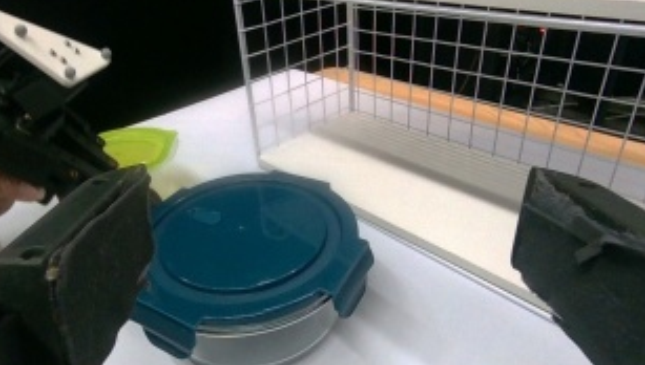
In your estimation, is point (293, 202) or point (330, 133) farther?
point (330, 133)

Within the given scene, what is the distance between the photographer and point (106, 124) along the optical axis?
119.9 cm

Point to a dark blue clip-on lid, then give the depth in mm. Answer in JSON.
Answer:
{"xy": [251, 233], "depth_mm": 292}

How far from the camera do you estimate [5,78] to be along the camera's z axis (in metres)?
0.273

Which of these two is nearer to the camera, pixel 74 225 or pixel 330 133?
pixel 74 225

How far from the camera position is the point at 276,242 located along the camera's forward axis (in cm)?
28.6

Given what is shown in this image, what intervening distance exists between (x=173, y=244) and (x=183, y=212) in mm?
33

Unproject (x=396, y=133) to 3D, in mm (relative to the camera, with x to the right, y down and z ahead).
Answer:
(82, -56, 523)

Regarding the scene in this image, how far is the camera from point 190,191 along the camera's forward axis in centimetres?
33.1

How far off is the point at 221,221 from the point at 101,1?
1.015m

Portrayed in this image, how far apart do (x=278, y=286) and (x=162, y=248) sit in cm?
8.0

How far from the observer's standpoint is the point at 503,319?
0.313m

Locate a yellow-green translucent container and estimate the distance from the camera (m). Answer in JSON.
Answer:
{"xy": [137, 143], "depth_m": 0.435}

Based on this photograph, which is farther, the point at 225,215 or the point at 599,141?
the point at 599,141

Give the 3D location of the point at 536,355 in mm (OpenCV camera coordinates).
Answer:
(129, 105, 289)

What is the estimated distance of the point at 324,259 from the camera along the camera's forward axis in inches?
10.88

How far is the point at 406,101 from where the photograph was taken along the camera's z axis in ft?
1.981

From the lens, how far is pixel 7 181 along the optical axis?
0.950 feet

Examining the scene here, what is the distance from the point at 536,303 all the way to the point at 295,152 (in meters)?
0.274
